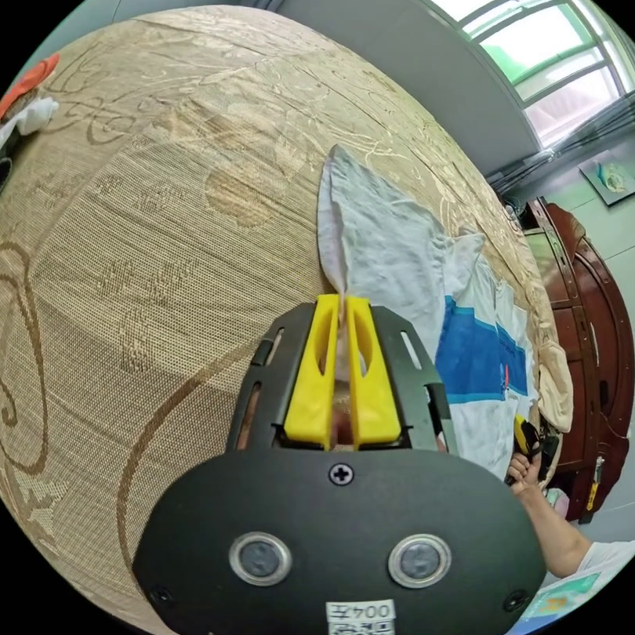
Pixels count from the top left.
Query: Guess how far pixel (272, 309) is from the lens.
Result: approximately 20.6 centimeters
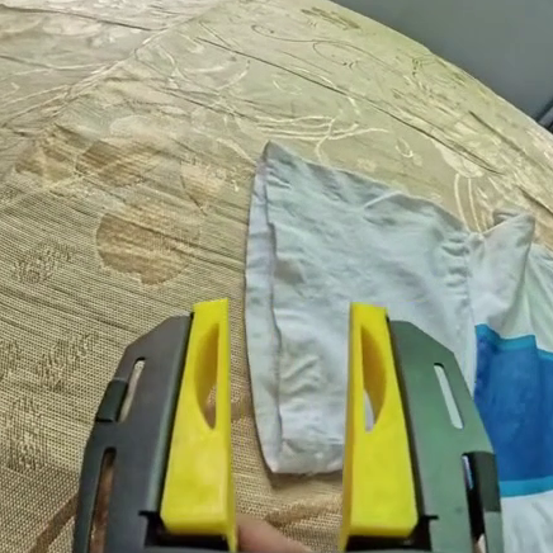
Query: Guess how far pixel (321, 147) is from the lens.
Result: approximately 49.1 centimeters
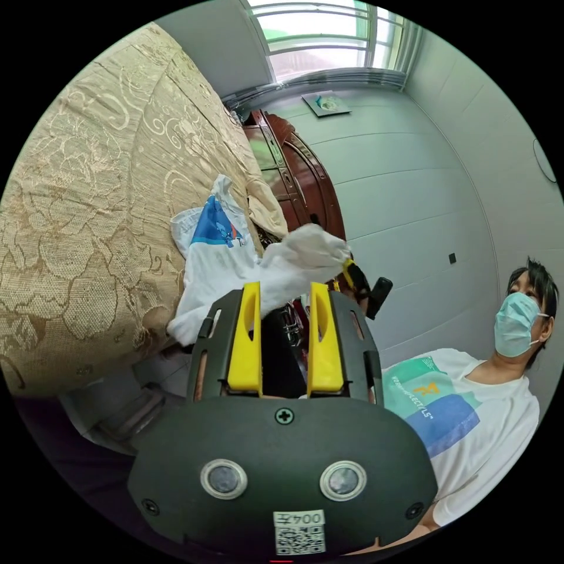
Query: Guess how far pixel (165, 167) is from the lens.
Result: approximately 31.4 centimeters
